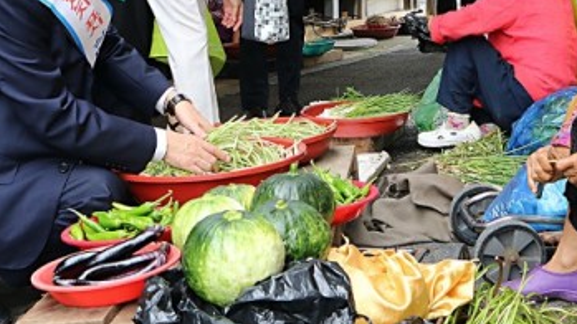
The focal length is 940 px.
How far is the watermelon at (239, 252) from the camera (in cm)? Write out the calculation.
Endpoints: (186, 282), (273, 225)
Physical size ~ 27.5 cm
Size in the image = sqrt((273 - 186)**2 + (282 - 225)**2) = 104 px
Distance from the camera = focal length * physical size / size in the image = 940 * 27.5 / 104 = 248.6 cm
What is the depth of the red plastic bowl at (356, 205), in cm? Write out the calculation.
Endpoints: (369, 182), (341, 226)
Physical size ~ 18.8 cm
Size in the image = sqrt((369 - 341)**2 + (226 - 182)**2) = 52 px
Distance from the camera = focal length * physical size / size in the image = 940 * 18.8 / 52 = 339.8 cm
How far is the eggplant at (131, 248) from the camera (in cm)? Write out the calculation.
Endpoints: (88, 266), (164, 231)
Physical size ~ 25.1 cm
Size in the image = sqrt((164 - 88)**2 + (266 - 231)**2) = 84 px
Distance from the camera = focal length * physical size / size in the image = 940 * 25.1 / 84 = 280.9 cm
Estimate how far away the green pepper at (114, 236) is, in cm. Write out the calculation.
Endpoints: (87, 238), (136, 233)
Physical size ~ 16.0 cm
Size in the image = sqrt((136 - 87)**2 + (238 - 233)**2) = 49 px
Distance from the camera = focal length * physical size / size in the image = 940 * 16.0 / 49 = 306.9 cm
